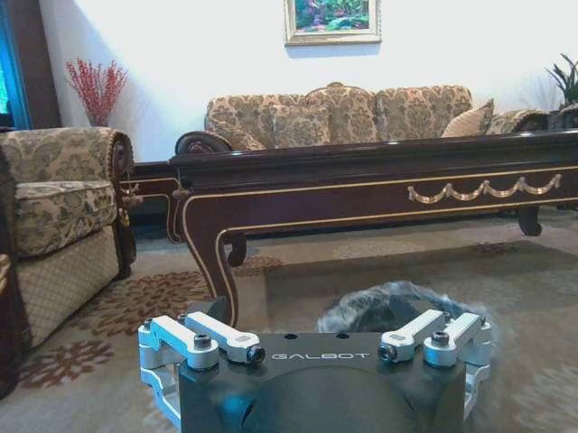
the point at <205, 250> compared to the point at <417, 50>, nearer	The point at <205, 250>
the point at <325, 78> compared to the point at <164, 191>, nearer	The point at <164, 191>
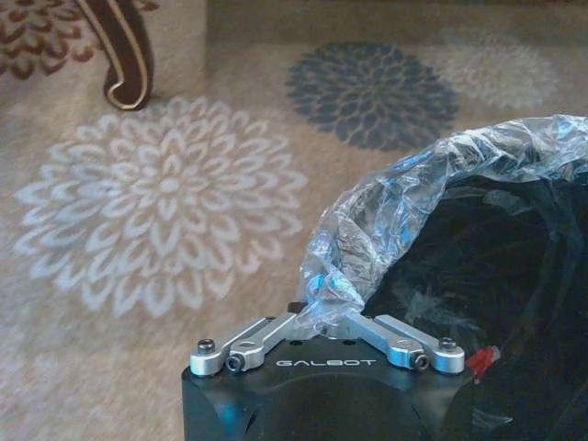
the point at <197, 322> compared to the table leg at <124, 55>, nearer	The point at <197, 322>
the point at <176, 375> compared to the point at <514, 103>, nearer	The point at <176, 375>
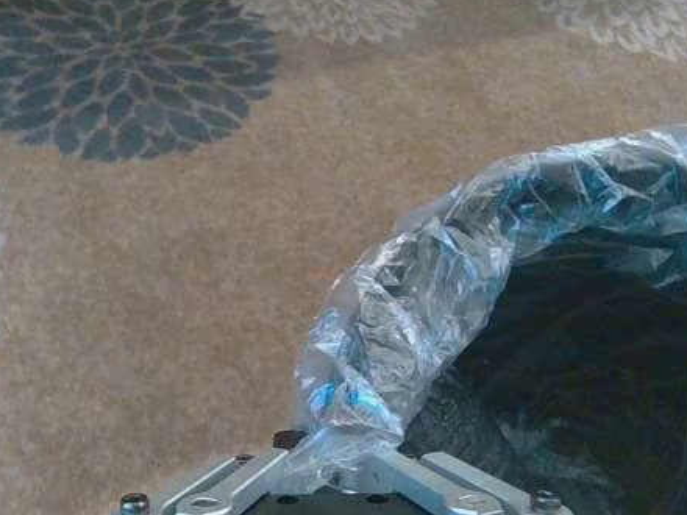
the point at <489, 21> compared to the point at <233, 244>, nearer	The point at <233, 244>
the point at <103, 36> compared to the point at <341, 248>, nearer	The point at <341, 248>
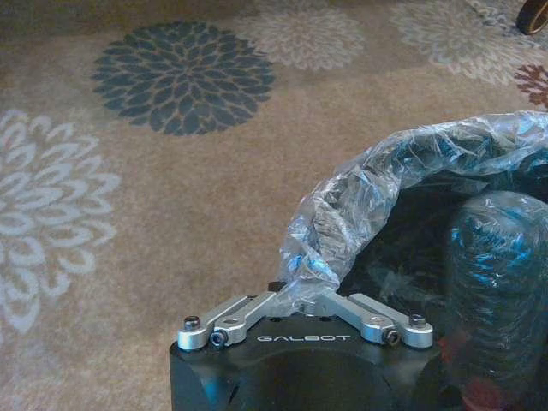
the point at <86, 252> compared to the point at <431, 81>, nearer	The point at <86, 252>
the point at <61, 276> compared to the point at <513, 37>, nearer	The point at <61, 276>
